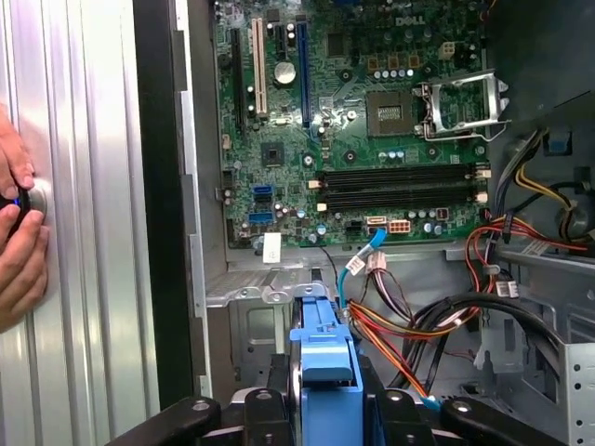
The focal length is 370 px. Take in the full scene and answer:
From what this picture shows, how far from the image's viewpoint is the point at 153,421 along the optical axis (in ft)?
0.318

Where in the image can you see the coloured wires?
[399, 325]

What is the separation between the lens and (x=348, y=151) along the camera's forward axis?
1.105 ft

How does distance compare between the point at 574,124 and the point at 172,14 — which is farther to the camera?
the point at 574,124

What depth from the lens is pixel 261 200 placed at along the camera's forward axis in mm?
338

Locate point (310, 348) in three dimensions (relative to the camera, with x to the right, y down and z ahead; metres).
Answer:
(0.005, 0.044, 0.134)

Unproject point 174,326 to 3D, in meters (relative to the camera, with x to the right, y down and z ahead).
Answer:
(-0.064, 0.051, 0.189)

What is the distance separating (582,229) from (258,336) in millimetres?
320

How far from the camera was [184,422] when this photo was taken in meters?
0.097

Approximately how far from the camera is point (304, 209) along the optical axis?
0.340 metres

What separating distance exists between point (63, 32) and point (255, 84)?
208 mm

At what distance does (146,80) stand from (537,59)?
0.881 feet

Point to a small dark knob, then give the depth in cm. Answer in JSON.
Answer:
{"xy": [21, 197], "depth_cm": 34.7}

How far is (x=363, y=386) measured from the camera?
0.128 m

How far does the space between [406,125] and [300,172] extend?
10.5 centimetres

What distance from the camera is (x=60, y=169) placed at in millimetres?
368

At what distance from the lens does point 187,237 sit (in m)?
0.192

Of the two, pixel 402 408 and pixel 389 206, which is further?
pixel 389 206

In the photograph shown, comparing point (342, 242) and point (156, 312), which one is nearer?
point (156, 312)

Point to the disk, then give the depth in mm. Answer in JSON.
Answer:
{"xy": [325, 371], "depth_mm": 123}
